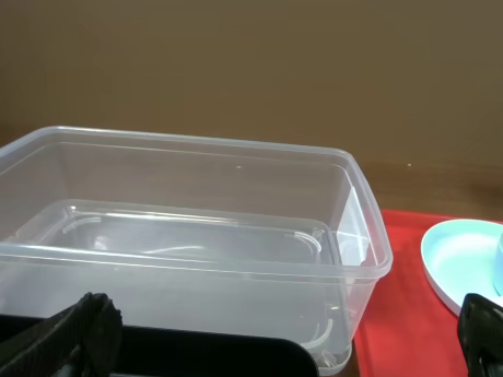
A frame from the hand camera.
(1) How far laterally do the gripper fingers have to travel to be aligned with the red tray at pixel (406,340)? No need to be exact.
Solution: Roughly 10 centimetres right for the red tray at pixel (406,340).
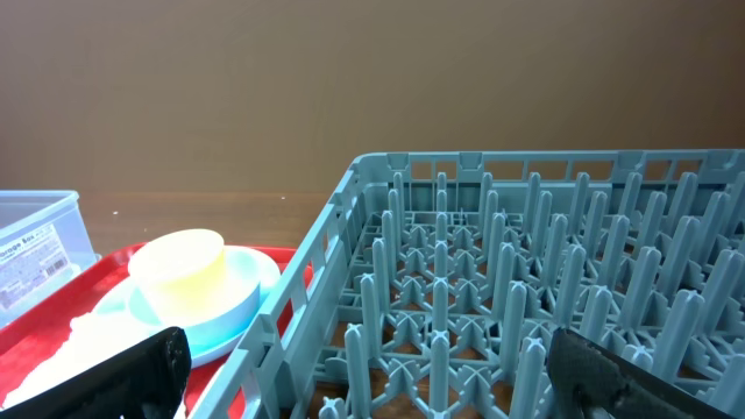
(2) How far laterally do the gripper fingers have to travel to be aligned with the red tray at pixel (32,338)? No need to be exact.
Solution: Roughly 34 centimetres left for the red tray at pixel (32,338).
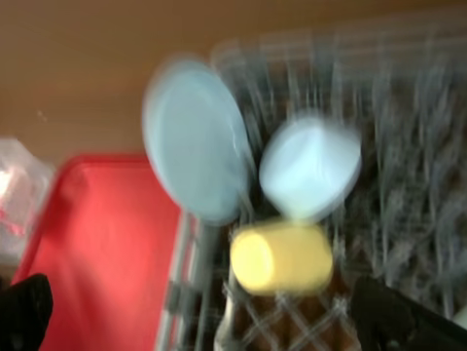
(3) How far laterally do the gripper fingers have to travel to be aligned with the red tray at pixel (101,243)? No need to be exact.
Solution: Roughly 16 centimetres left for the red tray at pixel (101,243).
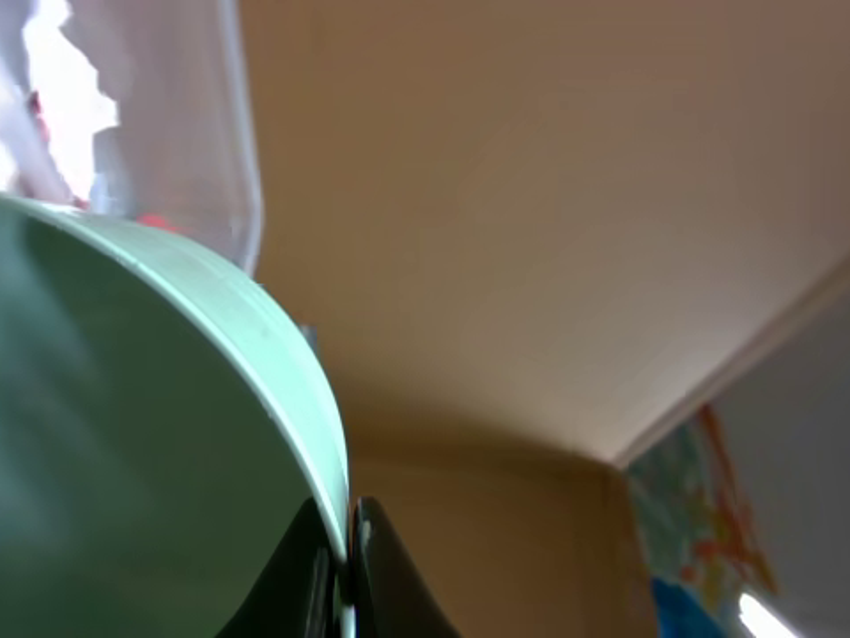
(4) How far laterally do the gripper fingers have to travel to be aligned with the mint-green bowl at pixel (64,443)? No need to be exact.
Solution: Roughly 7 centimetres left for the mint-green bowl at pixel (64,443).
